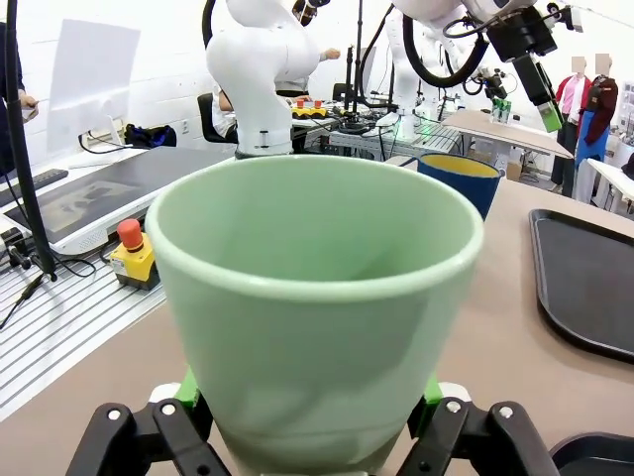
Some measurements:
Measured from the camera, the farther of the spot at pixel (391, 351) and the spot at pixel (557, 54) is the spot at pixel (557, 54).
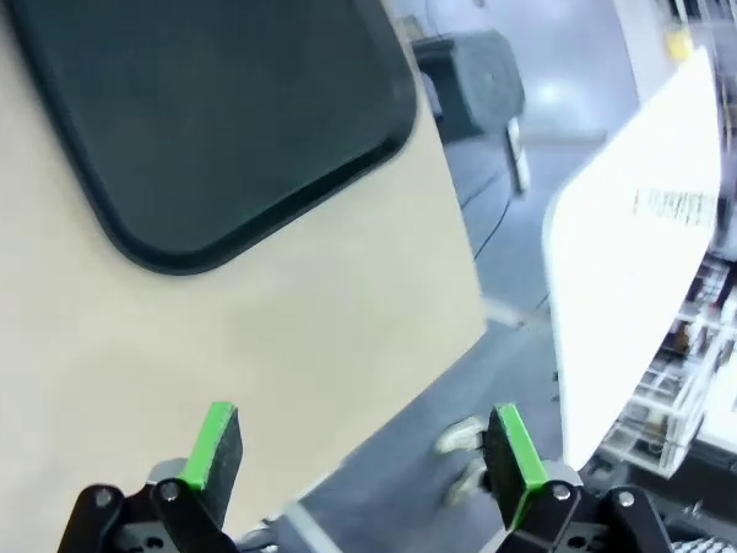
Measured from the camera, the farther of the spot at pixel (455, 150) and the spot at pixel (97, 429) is the spot at pixel (455, 150).
